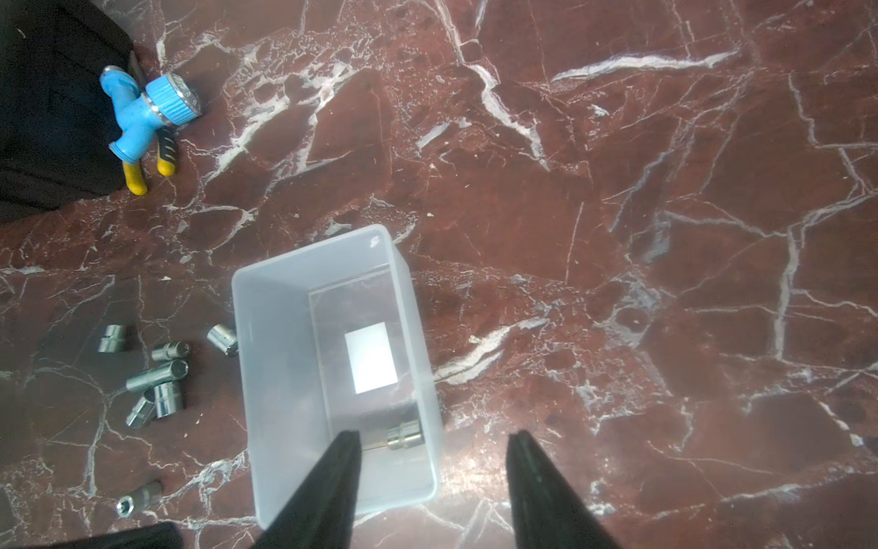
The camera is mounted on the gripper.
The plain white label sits 6.3 in from the gripper's fingertips.
